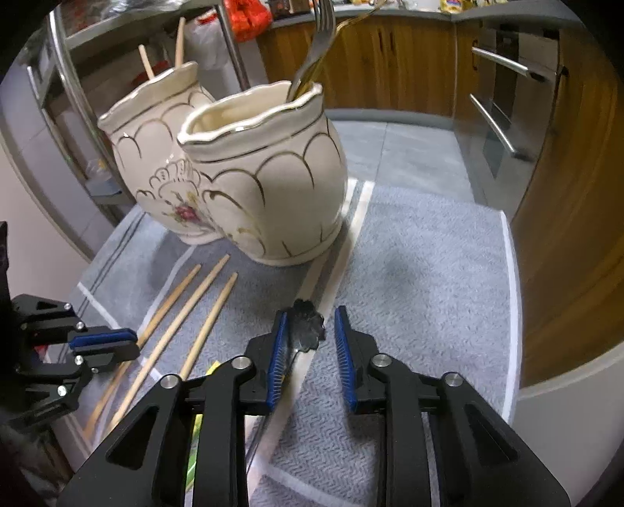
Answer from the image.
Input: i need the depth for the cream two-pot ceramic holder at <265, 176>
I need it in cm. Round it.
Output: 10
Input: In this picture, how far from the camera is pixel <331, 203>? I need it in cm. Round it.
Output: 12
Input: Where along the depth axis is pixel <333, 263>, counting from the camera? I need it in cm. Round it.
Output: 15
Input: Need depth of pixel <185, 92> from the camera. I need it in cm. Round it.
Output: 11
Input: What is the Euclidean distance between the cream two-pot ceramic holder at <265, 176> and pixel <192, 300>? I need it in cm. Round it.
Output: 11
